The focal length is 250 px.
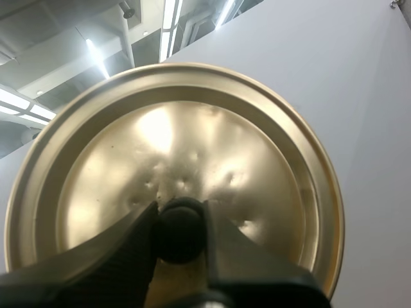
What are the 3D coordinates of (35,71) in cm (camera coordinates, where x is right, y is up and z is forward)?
(-162.3, 76.5, 229.0)

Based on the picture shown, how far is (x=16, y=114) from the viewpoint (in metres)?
2.514

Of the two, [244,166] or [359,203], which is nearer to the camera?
[244,166]

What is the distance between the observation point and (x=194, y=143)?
0.154 metres

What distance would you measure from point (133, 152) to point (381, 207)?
607 millimetres

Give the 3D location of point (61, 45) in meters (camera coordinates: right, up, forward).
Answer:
(-1.300, 0.940, 2.159)

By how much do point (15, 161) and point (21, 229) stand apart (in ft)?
1.211

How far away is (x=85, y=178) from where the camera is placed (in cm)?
14.7

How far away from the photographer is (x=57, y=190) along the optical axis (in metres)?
0.144

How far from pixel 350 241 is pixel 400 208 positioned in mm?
152

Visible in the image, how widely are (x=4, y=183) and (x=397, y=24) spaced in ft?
2.831

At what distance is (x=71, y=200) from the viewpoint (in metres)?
0.146

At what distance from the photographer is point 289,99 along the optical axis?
506 millimetres

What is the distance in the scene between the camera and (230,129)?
0.158 meters

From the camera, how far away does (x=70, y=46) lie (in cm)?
224.1

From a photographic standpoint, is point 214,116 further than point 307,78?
No

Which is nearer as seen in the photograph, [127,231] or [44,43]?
[127,231]
